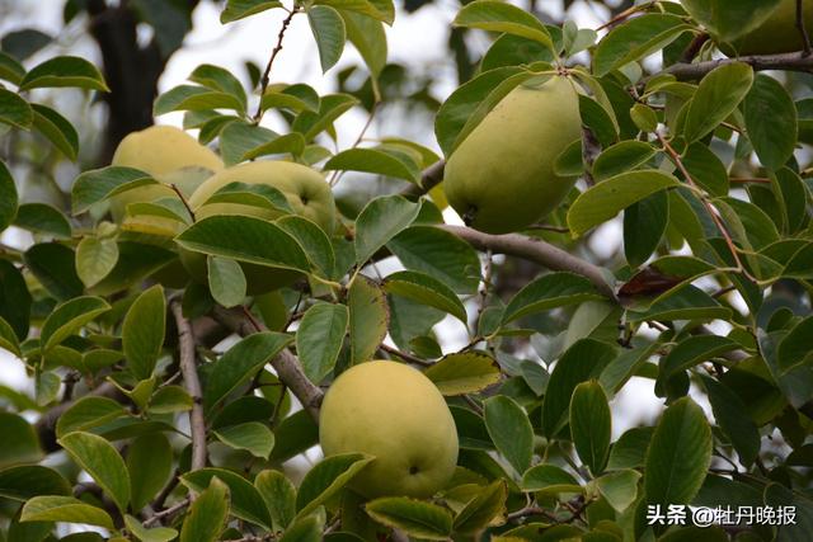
- What does the fruit on branch at (515, 158) measure across?
a) 0.08 metres
b) 0.11 metres
- a
- What gripper opening do I need for the brown branch at (191, 386)?
- 0.01 metres.
- Which is farther out, the green leaf at (245, 241) or the tree branch at (534, 254)?
a) the tree branch
b) the green leaf
- a
